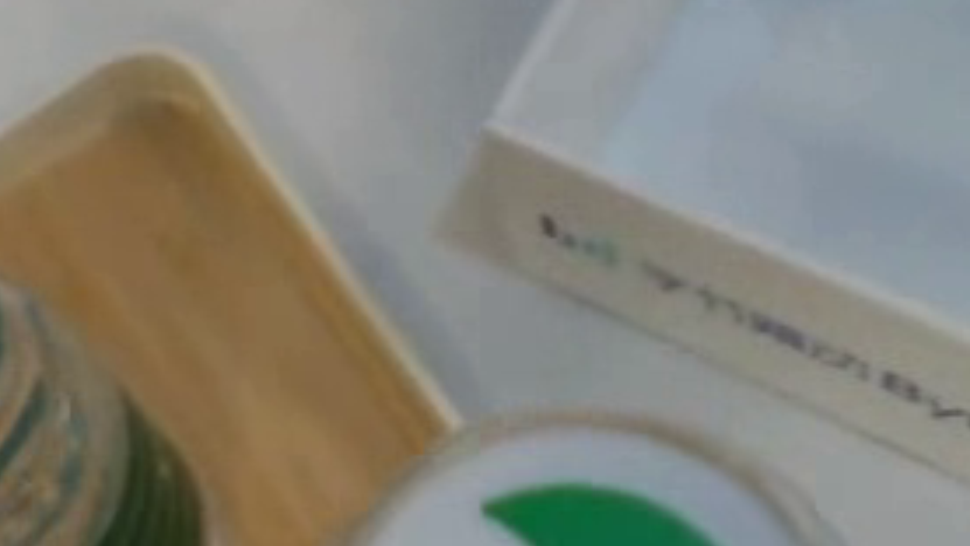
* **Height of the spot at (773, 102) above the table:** 0.0 centimeters.
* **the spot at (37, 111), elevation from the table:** 2.0 centimeters.
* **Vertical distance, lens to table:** 46.0 centimeters.
